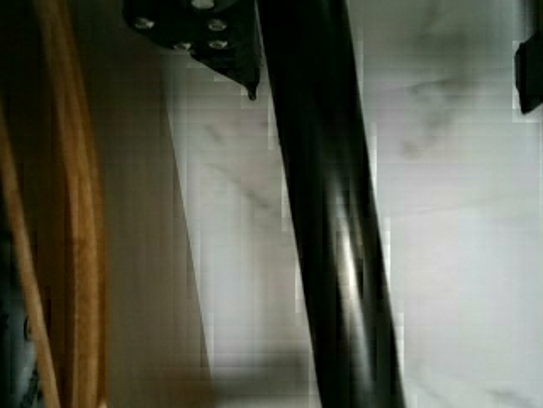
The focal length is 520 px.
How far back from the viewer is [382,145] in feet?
0.67

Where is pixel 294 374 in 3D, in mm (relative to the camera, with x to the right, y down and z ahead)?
(9, 69, 211)

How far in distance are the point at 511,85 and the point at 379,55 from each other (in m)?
0.05

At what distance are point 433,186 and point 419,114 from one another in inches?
1.11

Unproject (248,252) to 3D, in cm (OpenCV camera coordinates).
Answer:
(-0.9, 1.9, 20.9)

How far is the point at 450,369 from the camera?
20.8 cm

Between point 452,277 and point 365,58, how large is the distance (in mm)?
92

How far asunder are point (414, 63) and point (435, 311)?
0.10 metres

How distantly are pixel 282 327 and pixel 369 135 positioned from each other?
3.29 inches

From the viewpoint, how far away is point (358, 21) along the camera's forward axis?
0.660 feet

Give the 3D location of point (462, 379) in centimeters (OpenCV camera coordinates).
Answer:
(7.6, 7.0, 20.8)

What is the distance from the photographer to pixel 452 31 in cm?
19.9

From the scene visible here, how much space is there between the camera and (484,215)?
0.20 meters

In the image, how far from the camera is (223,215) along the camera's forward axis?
0.21m

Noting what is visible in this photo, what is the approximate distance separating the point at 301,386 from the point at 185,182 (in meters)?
0.09

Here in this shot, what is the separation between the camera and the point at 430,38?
0.655ft

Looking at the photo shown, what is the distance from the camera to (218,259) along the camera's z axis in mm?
209

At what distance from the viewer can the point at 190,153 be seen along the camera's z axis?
0.21 m
